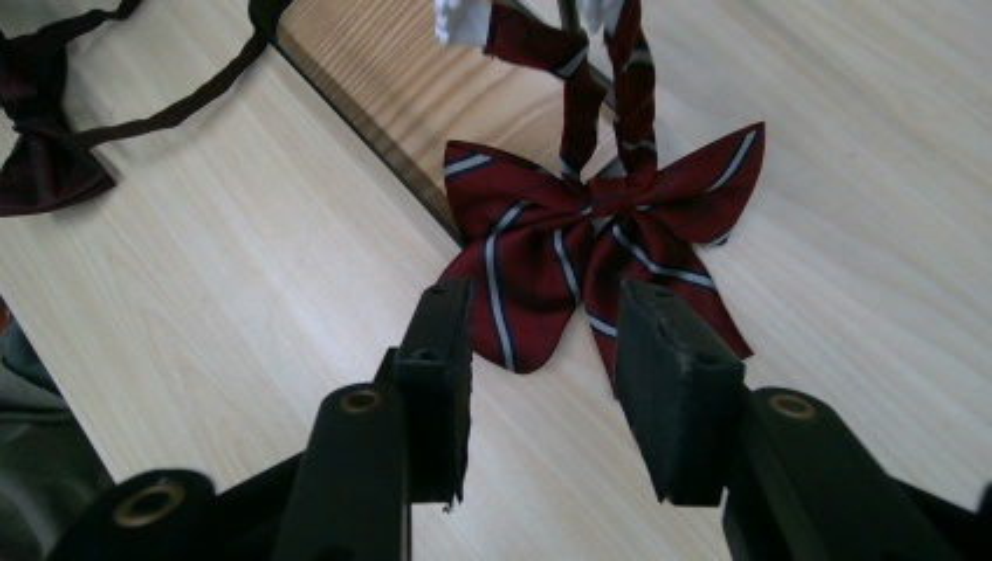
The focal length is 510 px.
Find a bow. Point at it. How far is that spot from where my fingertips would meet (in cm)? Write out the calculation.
Where the fingertips would meet: pixel (535, 309), depth ≈ 11.2 cm
Bow: pixel (562, 234), depth ≈ 22.3 cm
Forward = object depth − fingertip depth = 22.3 − 11.2 = 11.1 cm
Right of the fingertips ≈ 2.1 cm
Down from the fingertips ≈ -2.6 cm
Total distance = √(forward² + right² + down²) = √(11.1² + 2.1² + (-2.6)²) = 11.6 cm
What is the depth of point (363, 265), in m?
0.265
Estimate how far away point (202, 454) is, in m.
0.267
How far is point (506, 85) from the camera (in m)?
0.254
